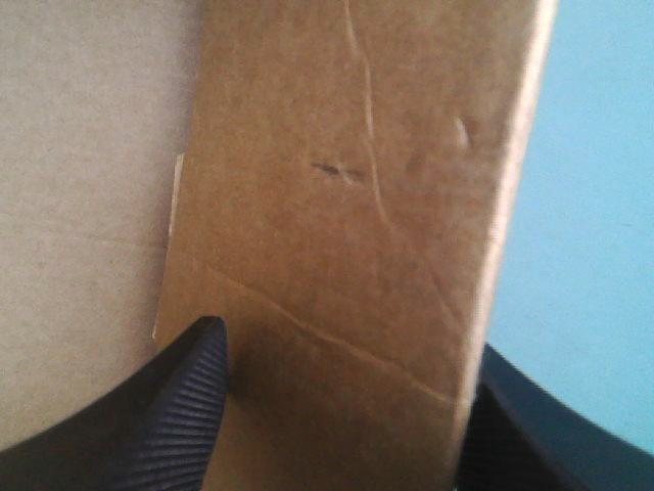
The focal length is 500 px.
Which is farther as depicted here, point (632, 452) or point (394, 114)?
point (394, 114)

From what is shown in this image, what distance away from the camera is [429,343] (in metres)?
0.09

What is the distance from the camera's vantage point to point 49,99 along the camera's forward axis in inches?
6.33

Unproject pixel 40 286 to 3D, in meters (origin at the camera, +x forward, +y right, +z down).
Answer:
(0.167, -0.094, 0.021)

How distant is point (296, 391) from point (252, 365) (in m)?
0.02

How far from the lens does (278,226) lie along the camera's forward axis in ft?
0.39

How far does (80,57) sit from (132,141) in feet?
0.10

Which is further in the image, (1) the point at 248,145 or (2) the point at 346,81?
(1) the point at 248,145

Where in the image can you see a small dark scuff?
(337, 169)

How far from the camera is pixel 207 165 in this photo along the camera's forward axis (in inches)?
5.77

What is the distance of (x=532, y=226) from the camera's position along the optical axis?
0.630ft

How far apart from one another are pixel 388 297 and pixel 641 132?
0.15 m

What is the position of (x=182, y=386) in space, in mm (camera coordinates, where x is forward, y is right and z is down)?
(88, -25, 29)

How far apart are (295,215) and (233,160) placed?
32 mm

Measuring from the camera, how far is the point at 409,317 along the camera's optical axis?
90 mm

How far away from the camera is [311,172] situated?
0.11 metres

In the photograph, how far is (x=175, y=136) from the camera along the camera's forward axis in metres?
0.17
